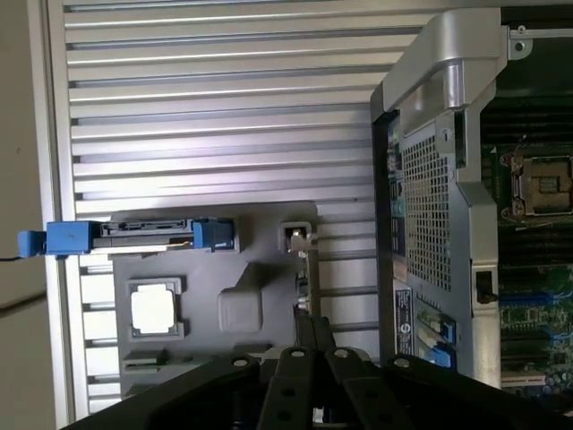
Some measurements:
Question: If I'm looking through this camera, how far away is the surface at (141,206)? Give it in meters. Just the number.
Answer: 0.38

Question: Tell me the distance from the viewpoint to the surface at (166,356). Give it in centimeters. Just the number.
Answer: 37

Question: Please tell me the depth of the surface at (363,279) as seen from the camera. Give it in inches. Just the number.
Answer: 15

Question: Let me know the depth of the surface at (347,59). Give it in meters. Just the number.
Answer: 0.38

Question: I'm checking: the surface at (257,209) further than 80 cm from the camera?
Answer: No

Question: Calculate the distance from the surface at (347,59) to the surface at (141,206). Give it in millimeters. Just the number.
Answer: 271

